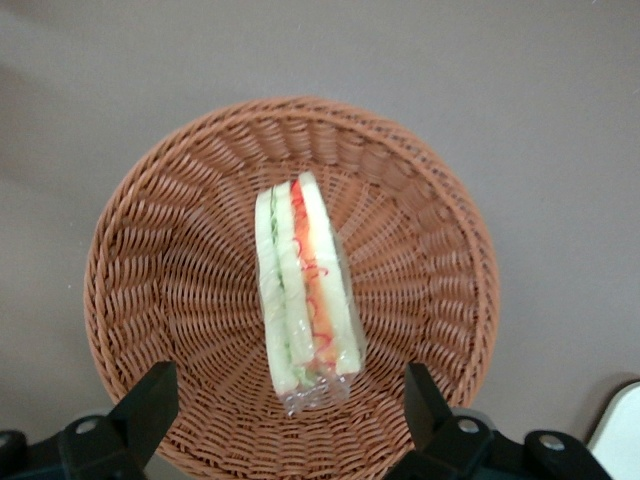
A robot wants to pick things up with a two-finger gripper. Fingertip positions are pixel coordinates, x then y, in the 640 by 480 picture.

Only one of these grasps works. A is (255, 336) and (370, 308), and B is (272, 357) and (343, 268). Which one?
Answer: A

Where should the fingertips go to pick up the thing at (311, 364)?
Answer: [[254, 333], [362, 292]]

